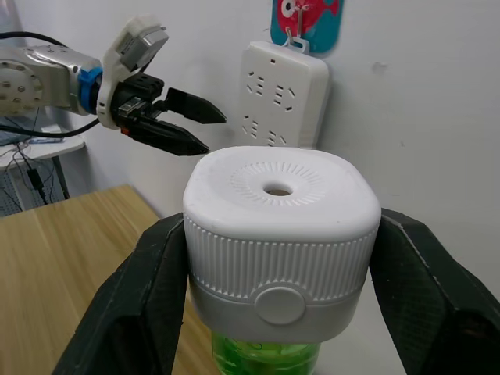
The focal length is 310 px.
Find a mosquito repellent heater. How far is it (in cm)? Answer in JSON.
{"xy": [280, 222], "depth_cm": 7.2}
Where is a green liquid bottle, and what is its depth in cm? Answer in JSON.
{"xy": [266, 355], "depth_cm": 9.0}
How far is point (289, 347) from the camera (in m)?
0.089
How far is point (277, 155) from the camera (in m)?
0.114
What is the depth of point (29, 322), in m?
0.389
